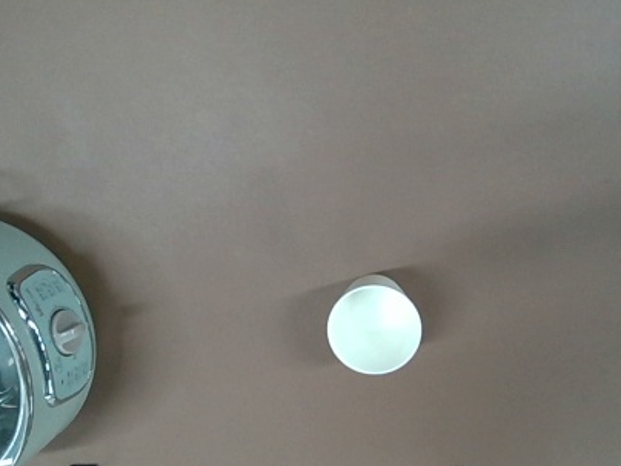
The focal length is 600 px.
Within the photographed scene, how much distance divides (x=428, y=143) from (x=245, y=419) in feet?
1.067

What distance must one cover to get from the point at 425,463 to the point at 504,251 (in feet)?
0.751

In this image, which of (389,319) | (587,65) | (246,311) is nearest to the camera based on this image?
(389,319)

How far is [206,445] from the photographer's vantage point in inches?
23.90

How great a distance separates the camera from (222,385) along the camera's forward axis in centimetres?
59.5

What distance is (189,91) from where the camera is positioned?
55.2cm

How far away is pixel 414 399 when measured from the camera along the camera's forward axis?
0.578m

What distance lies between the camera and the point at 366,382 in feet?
1.904

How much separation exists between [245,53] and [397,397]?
0.355 m

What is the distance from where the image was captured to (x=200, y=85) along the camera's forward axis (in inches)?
21.66

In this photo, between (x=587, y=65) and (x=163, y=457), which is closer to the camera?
(x=587, y=65)

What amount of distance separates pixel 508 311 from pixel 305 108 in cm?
26.6

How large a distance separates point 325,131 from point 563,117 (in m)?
0.209

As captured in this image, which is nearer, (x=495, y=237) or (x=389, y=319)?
(x=389, y=319)

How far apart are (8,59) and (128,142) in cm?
13.4

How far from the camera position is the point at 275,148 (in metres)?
0.553

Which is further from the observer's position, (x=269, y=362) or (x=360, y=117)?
(x=269, y=362)

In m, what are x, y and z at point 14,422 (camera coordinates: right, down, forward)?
(-0.260, 0.166, 0.512)

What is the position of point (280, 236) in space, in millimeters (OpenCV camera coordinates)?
(-28, 4, 565)

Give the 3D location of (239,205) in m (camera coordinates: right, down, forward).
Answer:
(-0.067, -0.025, 0.564)

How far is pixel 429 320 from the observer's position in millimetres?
565

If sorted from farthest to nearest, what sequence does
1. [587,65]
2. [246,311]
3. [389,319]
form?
[246,311] → [587,65] → [389,319]

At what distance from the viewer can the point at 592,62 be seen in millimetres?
516
